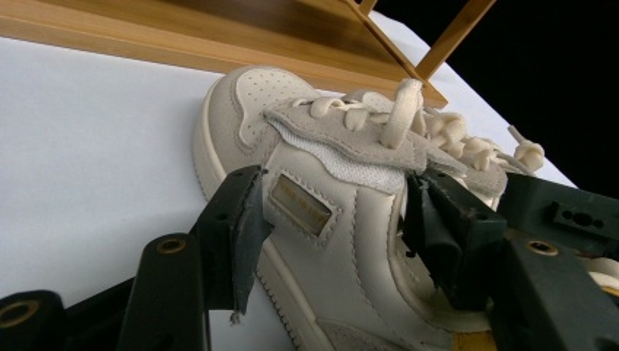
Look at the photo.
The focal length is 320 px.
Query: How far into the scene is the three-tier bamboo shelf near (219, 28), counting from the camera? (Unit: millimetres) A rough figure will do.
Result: ~225 millimeters
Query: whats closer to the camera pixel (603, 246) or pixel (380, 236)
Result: Pixel (380, 236)
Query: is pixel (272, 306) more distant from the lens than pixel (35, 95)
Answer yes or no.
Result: No
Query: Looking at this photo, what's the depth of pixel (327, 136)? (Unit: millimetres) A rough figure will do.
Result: ~94 millimeters
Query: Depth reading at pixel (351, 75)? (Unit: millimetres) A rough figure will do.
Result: ~269 millimeters
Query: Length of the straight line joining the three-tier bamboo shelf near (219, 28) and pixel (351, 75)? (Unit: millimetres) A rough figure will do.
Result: ~111 millimeters
